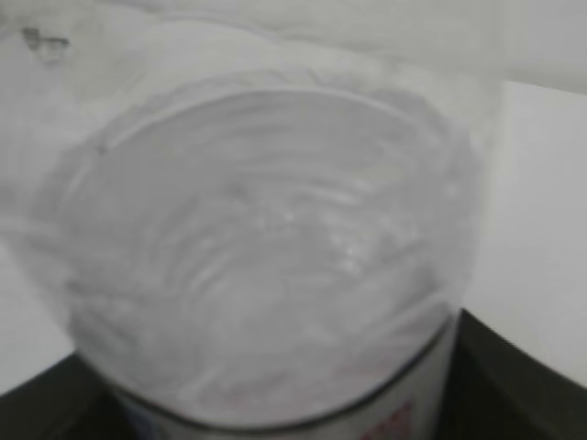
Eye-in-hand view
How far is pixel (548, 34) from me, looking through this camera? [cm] 32.0cm.
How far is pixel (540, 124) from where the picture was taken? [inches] 11.7in.
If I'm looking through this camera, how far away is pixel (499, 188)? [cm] 25.5cm.
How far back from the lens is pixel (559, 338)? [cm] 18.2cm.
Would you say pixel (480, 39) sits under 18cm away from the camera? No.
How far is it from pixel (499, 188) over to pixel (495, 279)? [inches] 2.7in.
